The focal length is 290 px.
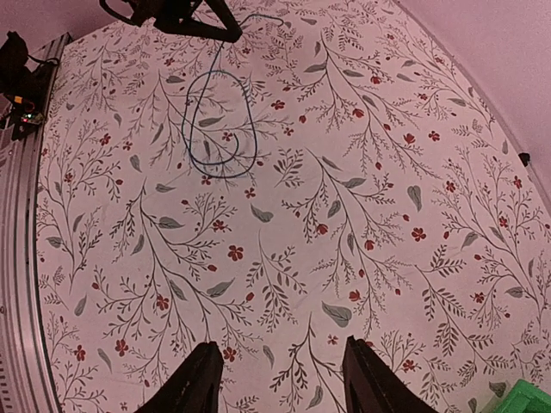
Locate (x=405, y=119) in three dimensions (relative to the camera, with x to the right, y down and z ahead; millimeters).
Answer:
(173, -115, 356)

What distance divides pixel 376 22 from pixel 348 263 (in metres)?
0.43

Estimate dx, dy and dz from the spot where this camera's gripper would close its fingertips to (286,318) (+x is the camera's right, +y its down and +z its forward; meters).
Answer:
(0.008, 0.060, 0.181)

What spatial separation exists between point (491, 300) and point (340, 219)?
0.683ft

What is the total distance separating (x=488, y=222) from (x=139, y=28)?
2.207 feet

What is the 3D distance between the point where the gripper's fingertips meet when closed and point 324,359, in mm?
196

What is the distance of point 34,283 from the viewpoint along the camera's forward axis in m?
0.29

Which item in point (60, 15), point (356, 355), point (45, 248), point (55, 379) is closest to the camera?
point (356, 355)

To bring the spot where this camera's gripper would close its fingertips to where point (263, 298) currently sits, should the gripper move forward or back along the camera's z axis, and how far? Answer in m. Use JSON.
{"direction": "forward", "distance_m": 0.189}

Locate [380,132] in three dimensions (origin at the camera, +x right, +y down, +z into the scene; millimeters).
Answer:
(132, -92, 349)

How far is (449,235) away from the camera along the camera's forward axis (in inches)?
11.67

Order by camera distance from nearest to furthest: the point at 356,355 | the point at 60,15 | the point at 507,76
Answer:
the point at 356,355, the point at 507,76, the point at 60,15

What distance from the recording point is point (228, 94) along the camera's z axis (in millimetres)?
380

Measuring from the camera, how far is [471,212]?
1.001ft

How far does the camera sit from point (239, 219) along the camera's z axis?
0.31 meters

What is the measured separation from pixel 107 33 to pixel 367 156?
1.874 ft

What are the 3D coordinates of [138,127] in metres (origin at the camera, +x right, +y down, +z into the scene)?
(-0.192, -0.107, 0.367)

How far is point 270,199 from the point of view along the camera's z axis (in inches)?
12.62

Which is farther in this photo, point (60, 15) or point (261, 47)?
point (60, 15)

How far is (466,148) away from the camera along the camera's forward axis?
33.8cm

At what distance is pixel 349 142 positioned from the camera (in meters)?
0.34

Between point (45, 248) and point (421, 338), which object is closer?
point (421, 338)

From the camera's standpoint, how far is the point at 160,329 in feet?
0.89

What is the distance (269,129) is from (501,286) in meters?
0.35

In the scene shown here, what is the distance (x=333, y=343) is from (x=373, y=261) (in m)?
0.09

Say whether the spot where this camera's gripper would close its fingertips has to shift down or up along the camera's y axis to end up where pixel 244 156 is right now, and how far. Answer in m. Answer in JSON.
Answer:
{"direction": "up", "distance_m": 0.110}

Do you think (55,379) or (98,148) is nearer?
(55,379)
